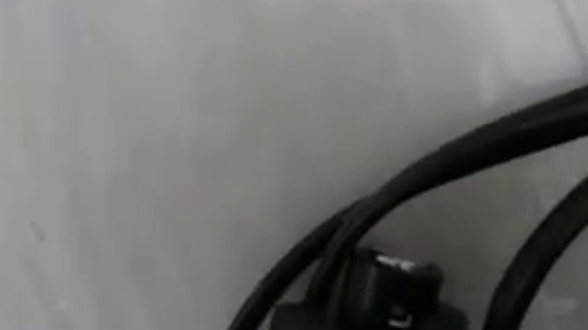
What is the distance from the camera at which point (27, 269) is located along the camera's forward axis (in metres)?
0.108

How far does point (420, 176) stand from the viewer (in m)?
0.094

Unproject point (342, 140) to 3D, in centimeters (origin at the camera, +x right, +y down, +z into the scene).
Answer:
(0.7, -0.3, 10.2)

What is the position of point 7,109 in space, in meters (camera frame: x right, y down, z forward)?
(-0.040, -0.008, 0.106)

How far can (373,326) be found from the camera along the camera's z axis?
9.4cm

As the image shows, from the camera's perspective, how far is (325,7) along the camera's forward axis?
0.100m

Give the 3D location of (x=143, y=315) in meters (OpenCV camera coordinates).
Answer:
(-0.022, 0.022, 0.107)

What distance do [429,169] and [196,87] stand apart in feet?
0.112

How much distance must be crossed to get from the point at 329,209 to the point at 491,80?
1.12 inches

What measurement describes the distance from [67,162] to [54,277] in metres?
0.017

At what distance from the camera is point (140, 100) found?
10.4cm

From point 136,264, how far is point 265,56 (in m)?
0.035

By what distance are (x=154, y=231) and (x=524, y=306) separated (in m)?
0.052

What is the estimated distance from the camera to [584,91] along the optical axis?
3.47 inches

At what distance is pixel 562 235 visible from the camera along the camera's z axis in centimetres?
8.9

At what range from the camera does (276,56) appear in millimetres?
101

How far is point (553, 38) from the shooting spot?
0.098 metres

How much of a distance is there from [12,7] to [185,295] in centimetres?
4.7
